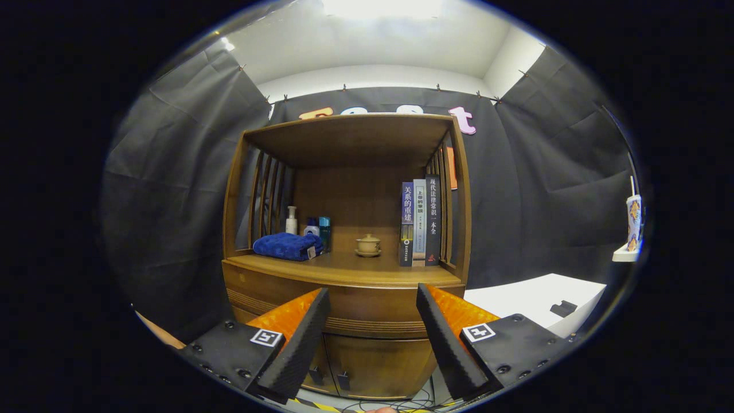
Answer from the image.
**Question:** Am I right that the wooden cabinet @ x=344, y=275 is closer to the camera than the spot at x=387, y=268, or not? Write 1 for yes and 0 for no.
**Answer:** 1

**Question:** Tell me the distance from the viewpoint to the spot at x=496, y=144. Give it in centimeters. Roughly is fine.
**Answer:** 100 cm.

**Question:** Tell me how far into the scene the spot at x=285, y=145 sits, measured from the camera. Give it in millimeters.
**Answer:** 528 mm.

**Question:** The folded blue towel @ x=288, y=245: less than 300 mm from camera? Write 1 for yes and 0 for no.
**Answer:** 0

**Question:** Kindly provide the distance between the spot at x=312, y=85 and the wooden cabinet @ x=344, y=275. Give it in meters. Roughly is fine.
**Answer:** 1.76 m.

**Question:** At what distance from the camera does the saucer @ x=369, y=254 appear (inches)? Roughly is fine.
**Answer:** 24 in.

